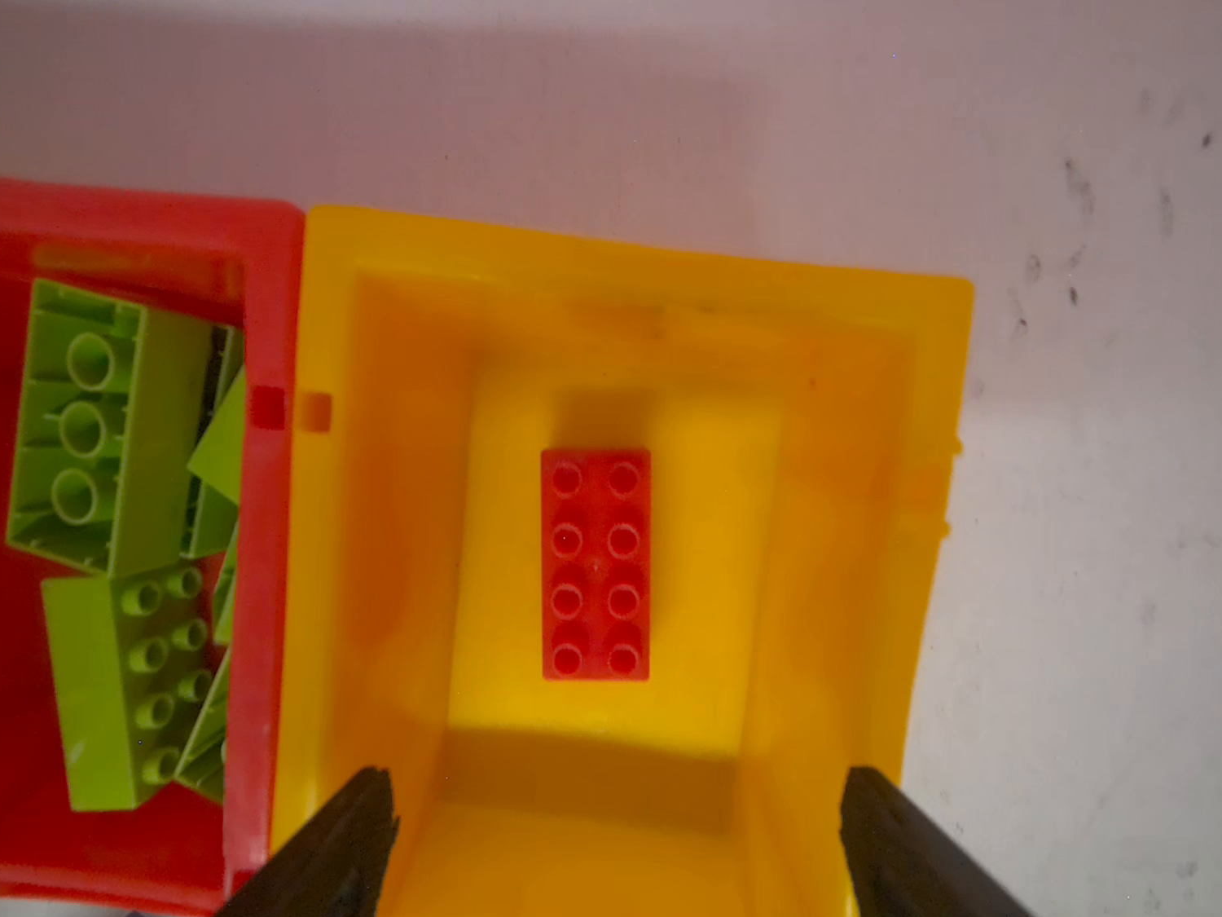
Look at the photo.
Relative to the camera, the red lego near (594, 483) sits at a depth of 15.1cm.
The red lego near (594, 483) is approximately 3.0cm in width.
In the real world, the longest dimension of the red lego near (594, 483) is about 6.0cm.
